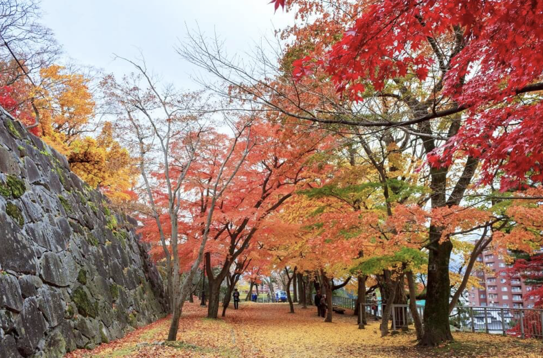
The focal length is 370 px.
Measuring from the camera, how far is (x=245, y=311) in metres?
24.6

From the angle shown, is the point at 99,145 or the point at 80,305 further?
the point at 99,145

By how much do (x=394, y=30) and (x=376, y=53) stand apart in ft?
0.93

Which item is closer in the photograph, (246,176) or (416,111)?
(416,111)

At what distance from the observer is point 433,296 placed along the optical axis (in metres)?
9.63

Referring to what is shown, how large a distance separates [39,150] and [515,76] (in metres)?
9.36

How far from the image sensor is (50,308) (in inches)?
263

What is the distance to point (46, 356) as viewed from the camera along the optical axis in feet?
19.9

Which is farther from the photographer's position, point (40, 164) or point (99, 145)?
point (99, 145)

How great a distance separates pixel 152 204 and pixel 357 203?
688 centimetres

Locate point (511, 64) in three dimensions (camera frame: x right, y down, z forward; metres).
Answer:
(2.85, -1.36, 4.38)

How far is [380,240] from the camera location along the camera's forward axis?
9.78 metres

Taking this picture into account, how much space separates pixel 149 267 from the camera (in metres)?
17.3

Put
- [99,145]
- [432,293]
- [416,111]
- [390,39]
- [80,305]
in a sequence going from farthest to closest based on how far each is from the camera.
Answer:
[99,145]
[432,293]
[80,305]
[416,111]
[390,39]

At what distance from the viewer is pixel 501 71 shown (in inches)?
195

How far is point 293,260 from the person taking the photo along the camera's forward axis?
62.4 feet

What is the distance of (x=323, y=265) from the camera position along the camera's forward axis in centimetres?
1750

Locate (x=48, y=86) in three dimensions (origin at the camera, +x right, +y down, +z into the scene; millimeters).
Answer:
(-8336, -3463, 13828)

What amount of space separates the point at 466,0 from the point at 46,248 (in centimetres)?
786

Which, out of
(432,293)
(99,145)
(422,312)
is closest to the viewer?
(432,293)

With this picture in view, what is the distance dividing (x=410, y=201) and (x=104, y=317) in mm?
8467

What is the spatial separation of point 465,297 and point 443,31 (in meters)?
29.8

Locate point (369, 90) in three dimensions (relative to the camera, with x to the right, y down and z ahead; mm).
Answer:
(1942, -1750, 7305)
